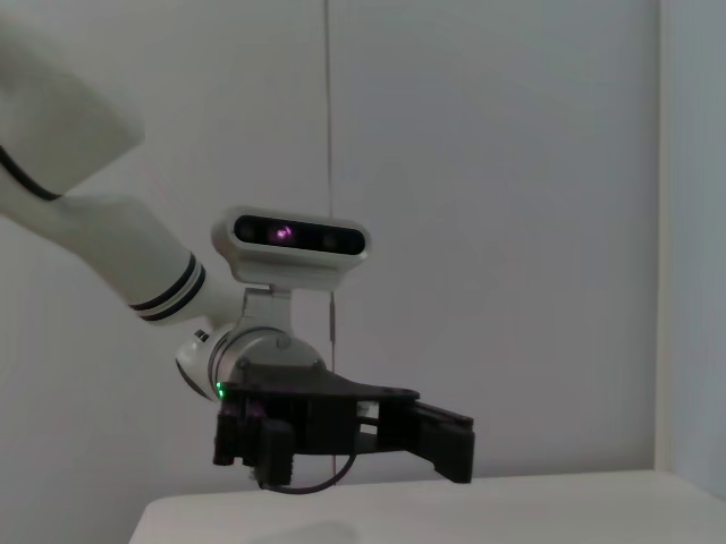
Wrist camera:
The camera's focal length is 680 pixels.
### depth from camera for the point at (621, 504)
Report lengths in mm.
About 710 mm

### depth from camera for the point at (296, 107)
Report lengths in mm.
About 735 mm

### depth from camera for the point at (486, 164)
Report lengths in mm.
About 777 mm

### depth from camera for the point at (551, 66)
Report lengths in mm.
About 772 mm

### depth from camera for the point at (151, 489)
Report lengths in mm.
About 731 mm

